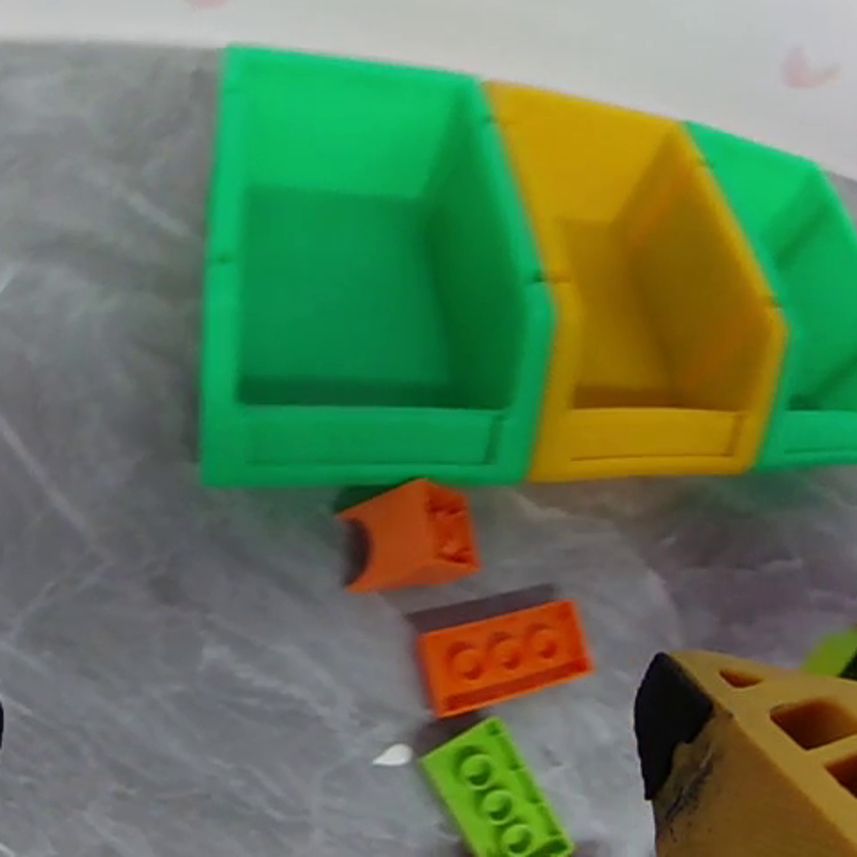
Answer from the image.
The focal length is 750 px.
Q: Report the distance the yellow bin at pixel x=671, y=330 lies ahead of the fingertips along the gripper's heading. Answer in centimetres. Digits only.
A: 25.3
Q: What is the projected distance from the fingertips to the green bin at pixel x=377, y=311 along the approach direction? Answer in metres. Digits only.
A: 0.247
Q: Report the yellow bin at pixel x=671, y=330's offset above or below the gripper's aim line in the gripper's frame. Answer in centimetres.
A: down 7.2
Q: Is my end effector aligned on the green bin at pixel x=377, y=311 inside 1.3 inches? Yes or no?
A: No.
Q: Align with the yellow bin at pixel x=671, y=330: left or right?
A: right
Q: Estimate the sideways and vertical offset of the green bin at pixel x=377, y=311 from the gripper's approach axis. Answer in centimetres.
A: right 2.4, down 5.9
